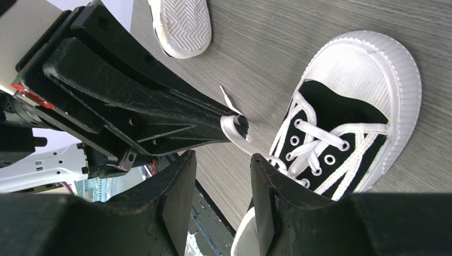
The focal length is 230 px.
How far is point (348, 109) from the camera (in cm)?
17.9
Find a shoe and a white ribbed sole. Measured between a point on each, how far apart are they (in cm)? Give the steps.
Shoe: at (346, 130), depth ≈ 17.8 cm
White ribbed sole: at (391, 58), depth ≈ 15.9 cm
Difference across the image ≈ 5.6 cm
Depth difference = 17.8 − 15.9 = 1.9 cm
Distance = √(difference across the image² + depth difference²) = √(5.6² + 1.9²) = 5.9 cm
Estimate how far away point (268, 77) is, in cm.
28.1
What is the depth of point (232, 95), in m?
0.331
